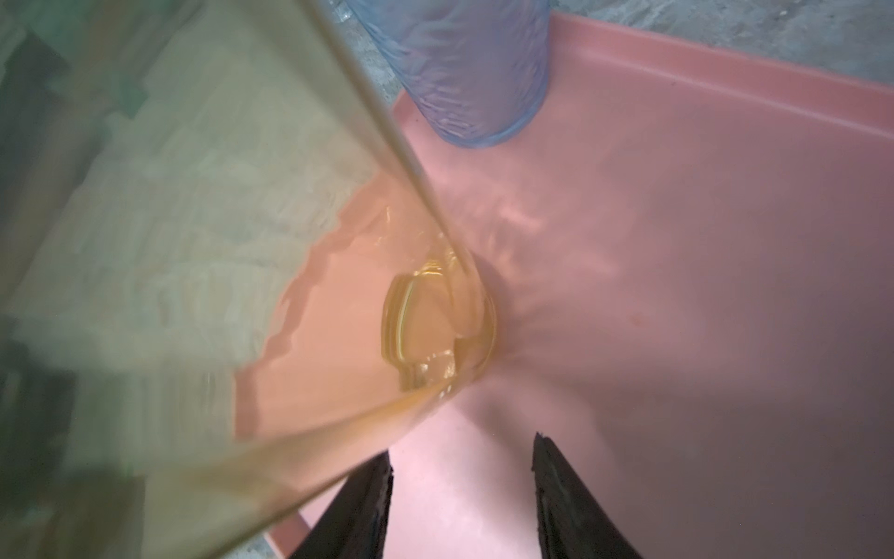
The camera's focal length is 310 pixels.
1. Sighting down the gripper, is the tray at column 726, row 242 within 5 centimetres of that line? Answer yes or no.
No.
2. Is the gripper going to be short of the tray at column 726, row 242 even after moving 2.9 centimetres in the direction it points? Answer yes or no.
Yes.
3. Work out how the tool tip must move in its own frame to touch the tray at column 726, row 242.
Right by 10.7 centimetres, up by 4.3 centimetres, forward by 5.5 centimetres.
